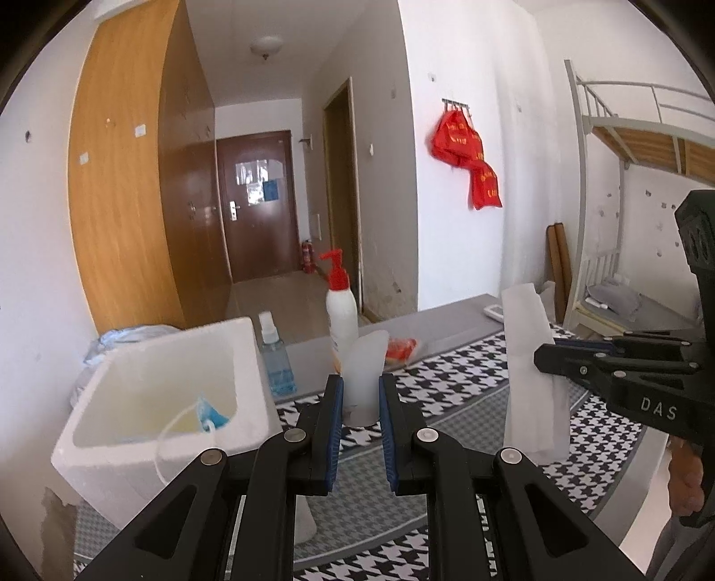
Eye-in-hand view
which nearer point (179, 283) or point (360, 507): Point (360, 507)
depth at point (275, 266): 12.2 ft
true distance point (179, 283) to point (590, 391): 5.2 ft
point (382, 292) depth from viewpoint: 6.5 ft
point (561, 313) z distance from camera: 6.3 ft
